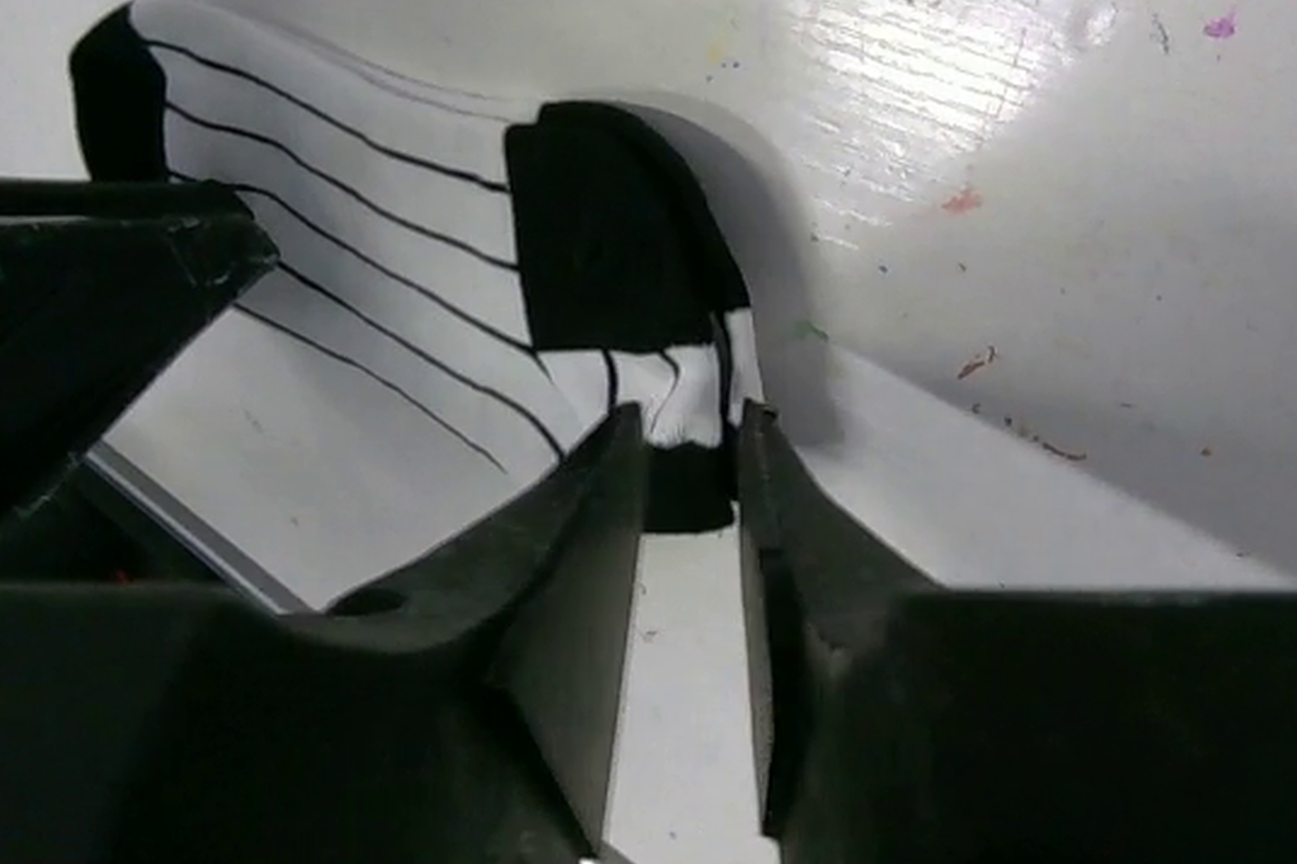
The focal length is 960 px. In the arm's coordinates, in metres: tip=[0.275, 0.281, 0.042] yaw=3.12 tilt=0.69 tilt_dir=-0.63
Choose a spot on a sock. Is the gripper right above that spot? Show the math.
Sock: at (519, 267)
Going straight down, the gripper lands at: (796, 342)
Offset right in the image ≈ -0.057 m
Offset up in the image ≈ 0.004 m
Image right, in the arm's axes = (cos(yaw), sin(yaw)) = (cos(3.12), sin(3.12)) = (-1.000, 0.022)
Image up, in the arm's axes = (-sin(yaw), cos(yaw)) = (-0.022, -1.000)
Move = offset right * image right + offset up * image up = -0.057 * (-1.000, 0.022) + 0.004 * (-0.022, -1.000) = (0.057, -0.005) m
New position = tip + move = (0.275, 0.281) + (0.057, -0.005) = (0.332, 0.276) m
Length of the move = sqrt(0.057^2 + (-0.005)^2) = 0.057 m
Lined up (within 0.02 m)? 0.057 >= 0.02, so no
